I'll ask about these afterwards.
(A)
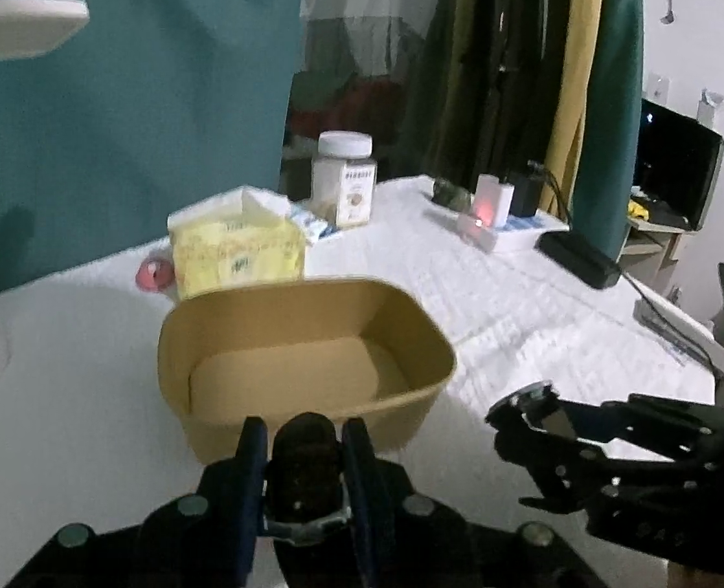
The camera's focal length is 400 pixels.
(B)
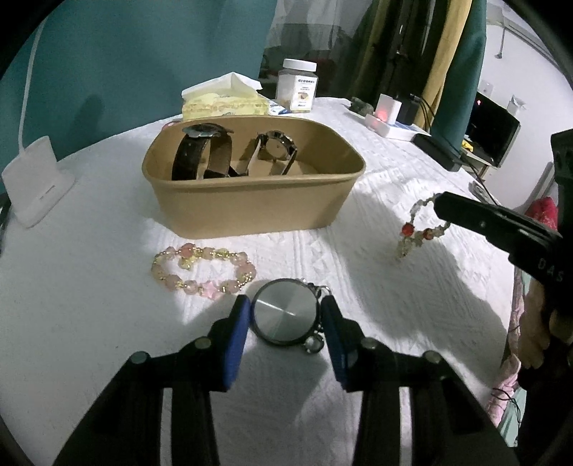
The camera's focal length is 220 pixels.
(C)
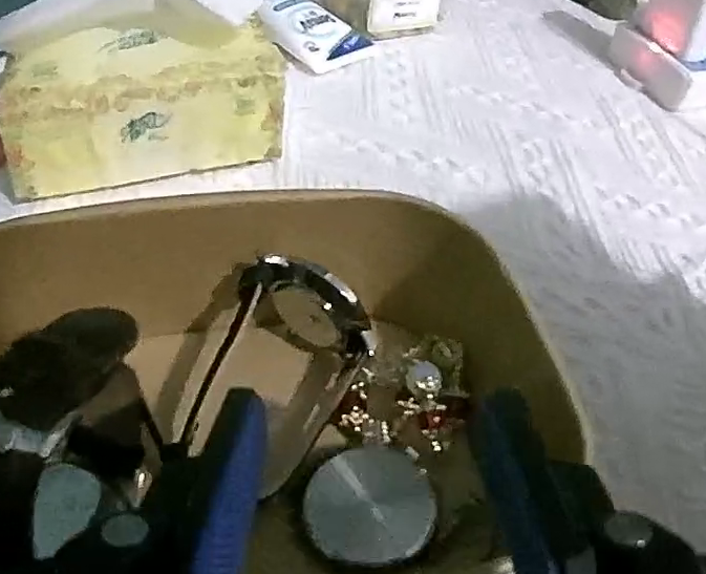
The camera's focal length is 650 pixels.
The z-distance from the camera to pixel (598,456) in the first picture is 0.135m.
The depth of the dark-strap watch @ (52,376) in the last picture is 0.121m.
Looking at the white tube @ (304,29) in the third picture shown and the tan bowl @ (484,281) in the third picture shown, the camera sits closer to the tan bowl.
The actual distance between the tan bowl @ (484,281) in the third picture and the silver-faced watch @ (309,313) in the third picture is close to 0.051m.
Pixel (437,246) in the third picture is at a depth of 0.193m.
